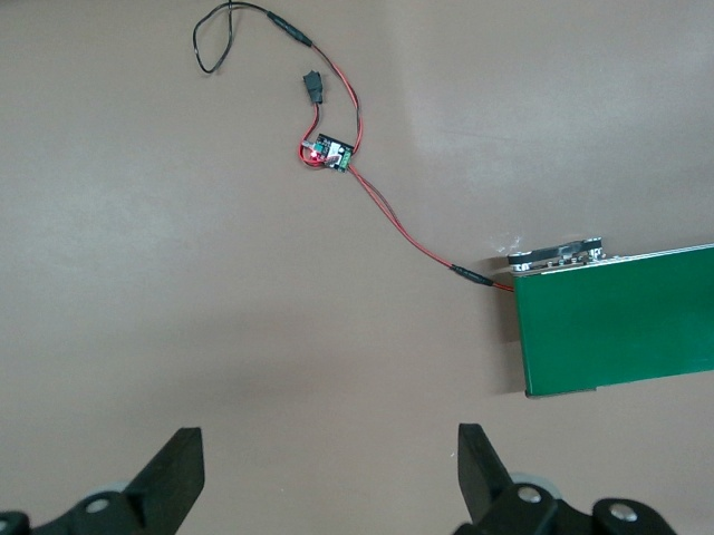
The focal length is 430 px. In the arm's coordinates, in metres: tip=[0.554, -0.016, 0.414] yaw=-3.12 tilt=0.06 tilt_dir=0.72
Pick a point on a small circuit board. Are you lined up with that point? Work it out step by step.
Small circuit board: pixel (330, 151)
Going straight down, the gripper lands at: (367, 279)
Offset right in the image ≈ -0.042 m
Offset up in the image ≈ 0.168 m
Image right, in the arm's axes = (cos(yaw), sin(yaw)) = (cos(-3.12), sin(-3.12)) = (-1.000, -0.022)
Image up, in the arm's axes = (-sin(yaw), cos(yaw)) = (0.022, -1.000)
Move = offset right × image right + offset up × image up = -0.042 × (-1.000, -0.022) + 0.168 × (0.022, -1.000) = (0.046, -0.167) m
Target = tip + move = (0.554, -0.016) + (0.046, -0.167) = (0.600, -0.183) m
Distance to move = √(0.046² + (-0.167)²) = 0.173 m
Lined up (within 0.02 m)? 0.173 ≥ 0.02, so no
